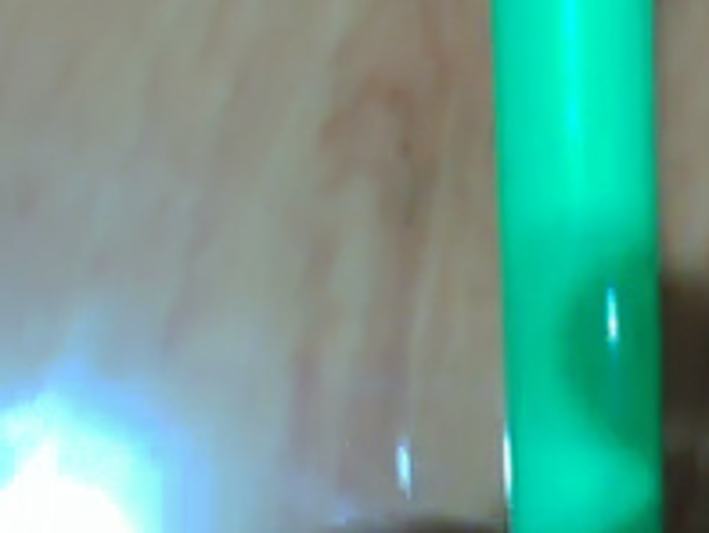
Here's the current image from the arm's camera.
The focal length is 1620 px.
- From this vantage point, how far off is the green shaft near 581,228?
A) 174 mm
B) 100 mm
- A)
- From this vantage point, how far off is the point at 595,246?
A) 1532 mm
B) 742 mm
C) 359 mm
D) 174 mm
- D)
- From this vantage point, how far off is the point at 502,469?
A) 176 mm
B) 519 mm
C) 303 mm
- C)
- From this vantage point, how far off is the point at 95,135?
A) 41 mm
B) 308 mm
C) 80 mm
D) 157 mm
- B)
